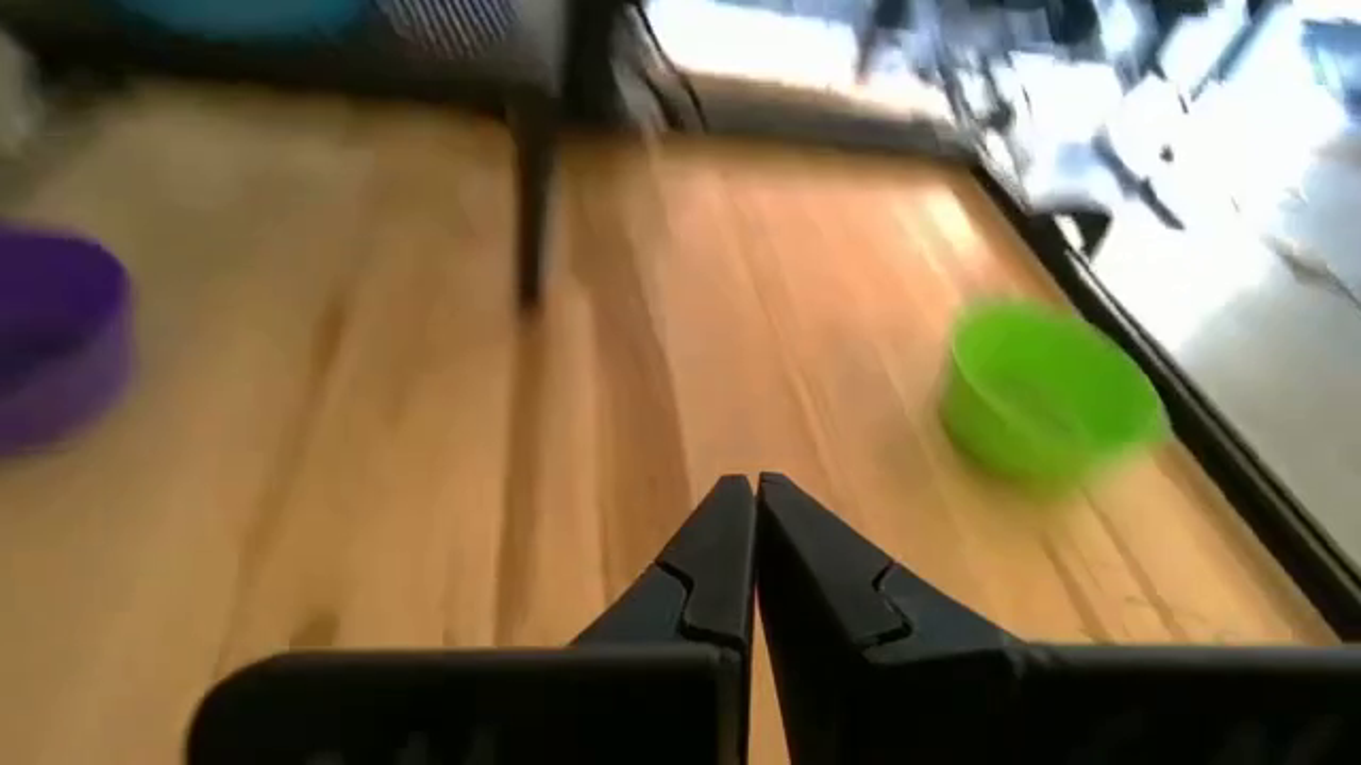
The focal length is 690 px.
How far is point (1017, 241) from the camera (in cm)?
57.1
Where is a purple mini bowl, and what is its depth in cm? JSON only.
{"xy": [64, 279], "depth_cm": 32.0}
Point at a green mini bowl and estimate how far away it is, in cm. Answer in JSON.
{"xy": [1051, 406], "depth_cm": 42.3}
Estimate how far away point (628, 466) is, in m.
0.34
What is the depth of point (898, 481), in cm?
36.2
